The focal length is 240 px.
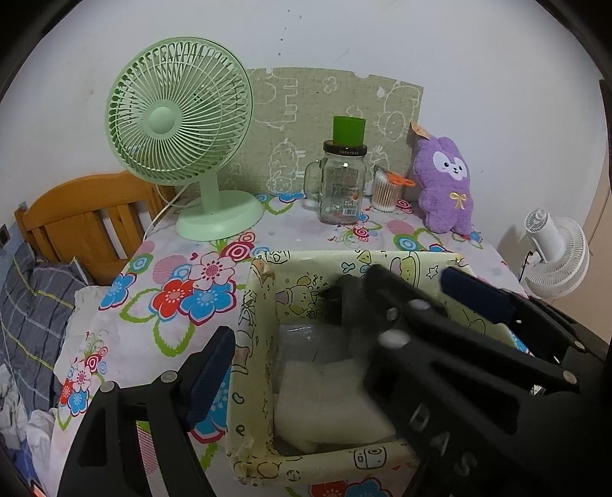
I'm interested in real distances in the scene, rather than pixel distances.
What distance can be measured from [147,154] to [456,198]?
51.9cm

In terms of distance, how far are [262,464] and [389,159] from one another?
550 millimetres

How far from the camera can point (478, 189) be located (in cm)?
50.0

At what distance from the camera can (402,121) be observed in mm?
406

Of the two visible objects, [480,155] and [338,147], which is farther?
[480,155]

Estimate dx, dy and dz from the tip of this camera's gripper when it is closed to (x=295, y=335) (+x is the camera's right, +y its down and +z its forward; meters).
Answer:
(-0.012, 0.032, 0.094)

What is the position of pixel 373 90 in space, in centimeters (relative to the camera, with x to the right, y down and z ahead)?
(13.1, -36.1, 36.4)

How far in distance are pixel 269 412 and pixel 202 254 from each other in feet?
0.897

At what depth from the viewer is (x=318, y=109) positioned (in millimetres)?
396

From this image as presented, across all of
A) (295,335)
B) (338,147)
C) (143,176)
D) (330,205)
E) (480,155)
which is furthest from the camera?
(480,155)

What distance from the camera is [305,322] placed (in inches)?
9.02

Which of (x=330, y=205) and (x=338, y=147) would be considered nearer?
(x=338, y=147)

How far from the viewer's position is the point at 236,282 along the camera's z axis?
0.296m

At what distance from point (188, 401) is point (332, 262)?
0.480ft

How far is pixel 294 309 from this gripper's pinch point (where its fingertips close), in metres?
0.089

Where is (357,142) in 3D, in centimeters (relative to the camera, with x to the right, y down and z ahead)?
(7.8, -19.7, 32.7)

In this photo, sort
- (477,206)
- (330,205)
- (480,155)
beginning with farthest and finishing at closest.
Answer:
(477,206) > (480,155) > (330,205)

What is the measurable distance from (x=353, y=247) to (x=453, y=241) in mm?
212

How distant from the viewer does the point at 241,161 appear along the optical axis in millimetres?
461

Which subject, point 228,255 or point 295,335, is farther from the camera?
point 228,255

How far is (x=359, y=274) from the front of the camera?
0.640 ft

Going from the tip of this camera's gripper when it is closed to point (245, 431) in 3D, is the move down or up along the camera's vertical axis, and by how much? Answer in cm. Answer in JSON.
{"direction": "down", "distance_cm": 4.4}

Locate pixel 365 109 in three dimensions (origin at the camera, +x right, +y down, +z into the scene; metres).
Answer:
(0.116, -0.324, 0.394)

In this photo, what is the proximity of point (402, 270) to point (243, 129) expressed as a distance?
0.828 feet

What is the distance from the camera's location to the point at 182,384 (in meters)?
0.069

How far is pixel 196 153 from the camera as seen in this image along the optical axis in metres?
0.249

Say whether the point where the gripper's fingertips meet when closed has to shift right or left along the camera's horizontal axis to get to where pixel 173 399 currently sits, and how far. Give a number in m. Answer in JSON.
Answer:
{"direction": "left", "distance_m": 0.047}
